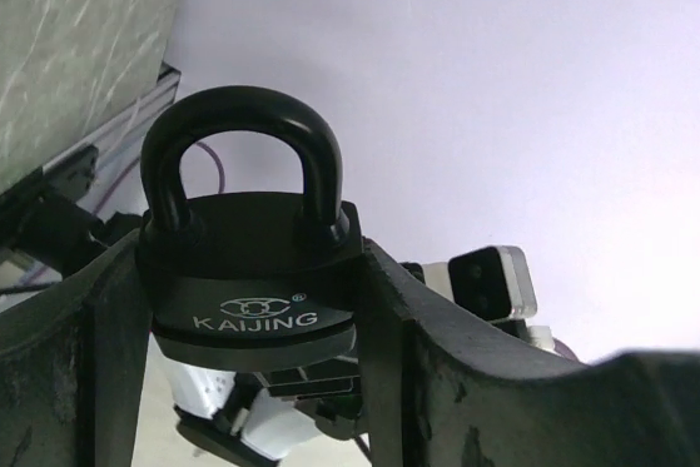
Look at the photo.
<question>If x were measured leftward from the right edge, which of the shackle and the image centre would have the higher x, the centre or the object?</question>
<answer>The object</answer>
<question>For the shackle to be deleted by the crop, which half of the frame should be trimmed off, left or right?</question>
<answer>Left</answer>
